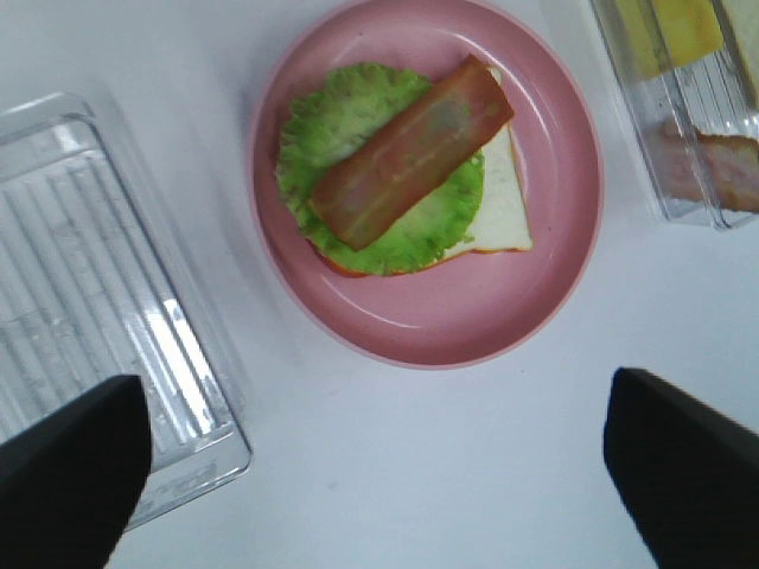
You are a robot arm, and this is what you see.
Before grasping the bacon strip seen at (412, 154), what lateral and vertical alignment move is needed? (Unit: metres) Answer in JSON. Use signs: + is right and down.
=> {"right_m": 0.022, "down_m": -0.012}
how far in front of the tool tip is the bacon strip seen at (412, 154), along the approach
(Unit: metres) Answer in JSON.
=> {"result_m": 0.217}
